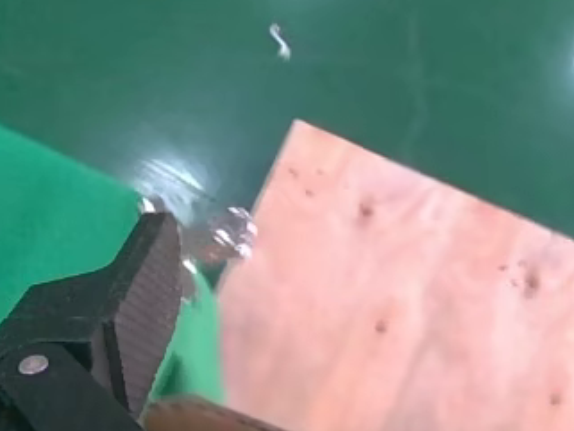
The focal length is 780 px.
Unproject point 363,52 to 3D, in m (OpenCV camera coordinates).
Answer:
(0.062, -0.129, 0.612)

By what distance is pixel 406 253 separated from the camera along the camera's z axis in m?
0.550

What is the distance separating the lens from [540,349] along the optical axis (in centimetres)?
53.6

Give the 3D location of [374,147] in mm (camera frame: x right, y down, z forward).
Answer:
(68, -51, 584)

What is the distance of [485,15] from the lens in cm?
63.9

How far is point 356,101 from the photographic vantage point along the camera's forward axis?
59.5 cm

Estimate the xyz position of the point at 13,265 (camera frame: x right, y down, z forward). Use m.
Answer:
(-0.158, 0.029, 0.481)

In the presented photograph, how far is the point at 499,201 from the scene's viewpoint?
58.2 centimetres

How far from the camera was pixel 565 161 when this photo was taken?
598mm

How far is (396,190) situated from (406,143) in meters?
0.042

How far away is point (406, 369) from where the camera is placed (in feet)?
1.696

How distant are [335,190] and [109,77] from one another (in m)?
0.183

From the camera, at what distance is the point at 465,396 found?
516mm

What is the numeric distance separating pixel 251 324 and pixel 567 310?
22.8cm

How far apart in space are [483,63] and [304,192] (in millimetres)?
192

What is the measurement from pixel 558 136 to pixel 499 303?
15.5cm

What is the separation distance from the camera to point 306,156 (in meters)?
0.574

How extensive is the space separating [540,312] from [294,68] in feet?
0.852
